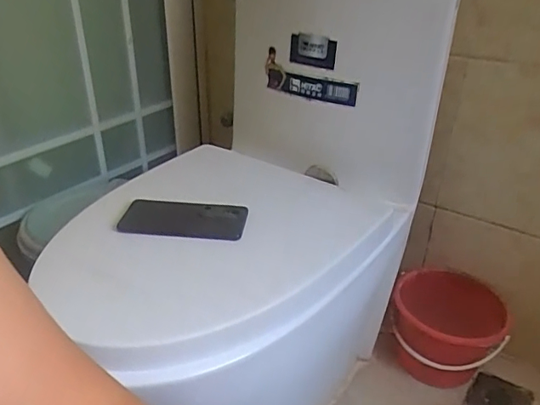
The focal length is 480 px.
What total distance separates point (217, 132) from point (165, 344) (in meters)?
0.837

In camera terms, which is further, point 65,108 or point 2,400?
point 65,108

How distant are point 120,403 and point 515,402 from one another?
0.897 meters

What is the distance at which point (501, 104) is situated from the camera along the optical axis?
0.852 m

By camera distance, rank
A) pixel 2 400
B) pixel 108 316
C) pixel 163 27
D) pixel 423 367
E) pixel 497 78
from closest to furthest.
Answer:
pixel 2 400
pixel 108 316
pixel 497 78
pixel 423 367
pixel 163 27

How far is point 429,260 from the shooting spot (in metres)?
1.039

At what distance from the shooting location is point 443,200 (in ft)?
3.255

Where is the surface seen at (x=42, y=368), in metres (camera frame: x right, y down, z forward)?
(-0.125, 0.092, 0.262)

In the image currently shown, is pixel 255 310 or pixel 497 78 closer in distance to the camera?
pixel 255 310

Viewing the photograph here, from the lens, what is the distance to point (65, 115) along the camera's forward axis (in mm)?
997

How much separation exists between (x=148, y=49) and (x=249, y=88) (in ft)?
1.006

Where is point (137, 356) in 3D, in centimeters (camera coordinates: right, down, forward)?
(-13.2, 15.4, 47.4)

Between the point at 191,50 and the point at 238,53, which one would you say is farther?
the point at 191,50

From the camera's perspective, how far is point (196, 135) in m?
1.346

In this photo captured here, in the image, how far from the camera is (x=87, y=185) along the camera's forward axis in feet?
3.454

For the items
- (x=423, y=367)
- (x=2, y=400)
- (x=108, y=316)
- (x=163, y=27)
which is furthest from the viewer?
(x=163, y=27)

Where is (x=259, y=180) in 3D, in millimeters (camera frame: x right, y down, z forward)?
(-17, -37, 810)

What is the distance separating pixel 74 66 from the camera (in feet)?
3.213

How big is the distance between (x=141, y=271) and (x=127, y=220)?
108mm

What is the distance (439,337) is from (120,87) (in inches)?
32.76

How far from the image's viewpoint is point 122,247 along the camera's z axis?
59.6 cm

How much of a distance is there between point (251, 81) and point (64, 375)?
29.28 inches

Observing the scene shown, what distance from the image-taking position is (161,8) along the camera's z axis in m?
1.113
